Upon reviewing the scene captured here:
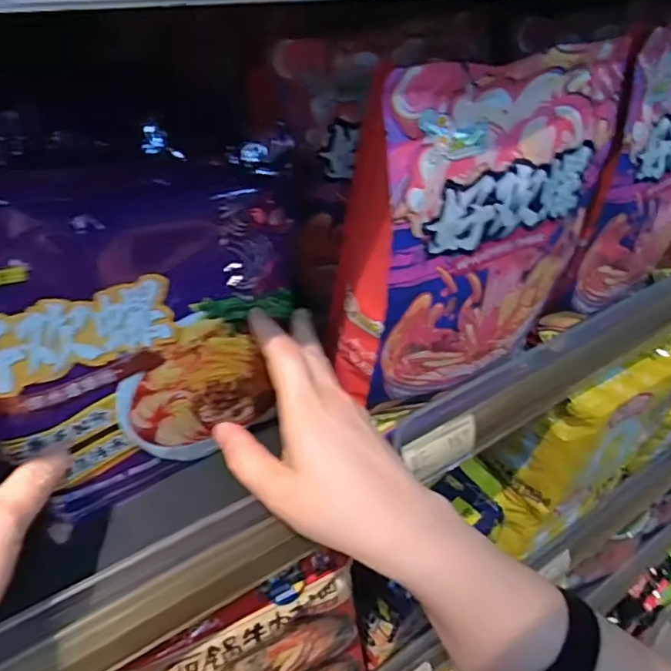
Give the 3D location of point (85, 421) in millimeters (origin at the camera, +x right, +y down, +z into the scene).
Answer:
(-137, 47, 326)

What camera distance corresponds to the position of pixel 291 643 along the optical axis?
45.3 cm

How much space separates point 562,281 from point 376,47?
0.220 m

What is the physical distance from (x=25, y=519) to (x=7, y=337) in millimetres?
88

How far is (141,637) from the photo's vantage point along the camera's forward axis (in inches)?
13.60

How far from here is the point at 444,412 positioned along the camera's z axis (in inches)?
17.08

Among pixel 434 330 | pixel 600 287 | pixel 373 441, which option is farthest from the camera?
pixel 600 287

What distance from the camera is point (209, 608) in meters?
0.382

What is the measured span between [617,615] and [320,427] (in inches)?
50.06

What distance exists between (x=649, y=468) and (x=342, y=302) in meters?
0.752

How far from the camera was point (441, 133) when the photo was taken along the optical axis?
0.935ft

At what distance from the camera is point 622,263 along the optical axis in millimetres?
468

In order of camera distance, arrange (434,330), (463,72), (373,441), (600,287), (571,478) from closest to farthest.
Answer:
1. (463,72)
2. (373,441)
3. (434,330)
4. (600,287)
5. (571,478)

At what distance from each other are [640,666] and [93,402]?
13.14 inches

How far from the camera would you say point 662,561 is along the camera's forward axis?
131.5 cm

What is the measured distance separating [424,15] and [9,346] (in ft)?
1.074

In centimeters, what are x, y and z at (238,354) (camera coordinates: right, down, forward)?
(-6.0, 1.2, 36.7)

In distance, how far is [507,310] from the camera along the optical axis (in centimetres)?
39.4

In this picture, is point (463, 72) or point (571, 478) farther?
point (571, 478)

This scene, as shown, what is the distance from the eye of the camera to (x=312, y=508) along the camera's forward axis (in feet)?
0.985

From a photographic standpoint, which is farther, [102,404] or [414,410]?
[414,410]

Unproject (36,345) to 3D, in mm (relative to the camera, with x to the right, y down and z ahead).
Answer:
(-151, 5, 302)

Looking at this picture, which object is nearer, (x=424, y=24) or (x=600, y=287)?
(x=424, y=24)
